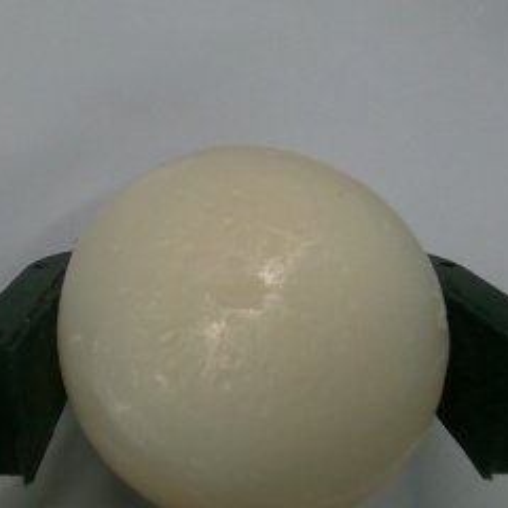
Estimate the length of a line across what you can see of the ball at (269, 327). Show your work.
Actual size ≈ 6.1 cm
Opposite edges: (60, 327), (445, 327)
Apparent size = 445 - 60 = 385 px
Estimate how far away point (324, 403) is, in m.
0.062
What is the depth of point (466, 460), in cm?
9.4
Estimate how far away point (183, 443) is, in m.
0.061
